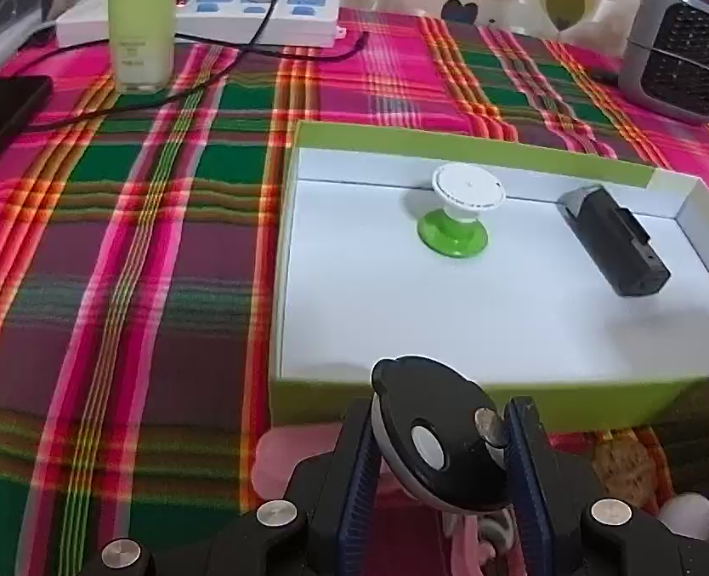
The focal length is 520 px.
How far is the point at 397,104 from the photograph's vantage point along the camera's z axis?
32.6cm

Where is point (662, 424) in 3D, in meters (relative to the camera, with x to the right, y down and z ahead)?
(0.124, 0.057, 0.182)

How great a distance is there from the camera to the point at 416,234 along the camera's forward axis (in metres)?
0.246

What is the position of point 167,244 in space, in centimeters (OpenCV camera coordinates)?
(-8.6, -1.9, 22.7)

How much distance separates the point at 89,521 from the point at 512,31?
56.5 cm

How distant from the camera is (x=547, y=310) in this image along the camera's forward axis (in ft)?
0.727

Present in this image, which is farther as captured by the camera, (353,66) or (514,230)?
(353,66)

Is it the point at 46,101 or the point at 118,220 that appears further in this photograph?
the point at 46,101

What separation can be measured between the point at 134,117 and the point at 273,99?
0.298 feet

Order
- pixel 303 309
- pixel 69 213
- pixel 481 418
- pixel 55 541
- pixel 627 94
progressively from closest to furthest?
pixel 481 418 < pixel 55 541 < pixel 303 309 < pixel 69 213 < pixel 627 94

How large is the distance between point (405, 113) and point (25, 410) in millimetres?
273

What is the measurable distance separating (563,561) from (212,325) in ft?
0.526

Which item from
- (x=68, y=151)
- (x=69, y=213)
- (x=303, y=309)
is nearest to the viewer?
(x=303, y=309)

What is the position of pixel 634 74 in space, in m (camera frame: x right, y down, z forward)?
(0.247, -0.195, 0.395)

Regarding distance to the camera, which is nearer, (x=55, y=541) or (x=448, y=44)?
(x=55, y=541)

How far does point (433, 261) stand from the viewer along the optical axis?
0.234 metres

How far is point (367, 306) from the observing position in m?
0.213

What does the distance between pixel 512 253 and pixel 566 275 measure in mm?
29

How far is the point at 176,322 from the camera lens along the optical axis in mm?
198

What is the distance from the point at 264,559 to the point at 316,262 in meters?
0.164

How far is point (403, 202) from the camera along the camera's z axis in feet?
0.855

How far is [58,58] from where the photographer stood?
14.21 inches

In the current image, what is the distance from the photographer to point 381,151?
25.3cm
